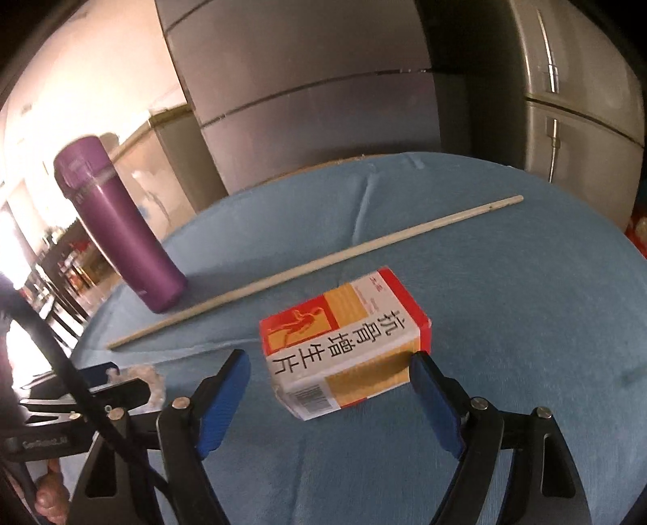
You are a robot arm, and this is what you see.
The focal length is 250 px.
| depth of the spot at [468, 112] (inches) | 28.5 |
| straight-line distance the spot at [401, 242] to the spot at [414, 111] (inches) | 14.1 |
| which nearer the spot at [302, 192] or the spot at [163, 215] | spot at [302, 192] |
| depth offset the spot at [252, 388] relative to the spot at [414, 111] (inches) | -9.0 |
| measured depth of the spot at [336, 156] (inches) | 19.8 |
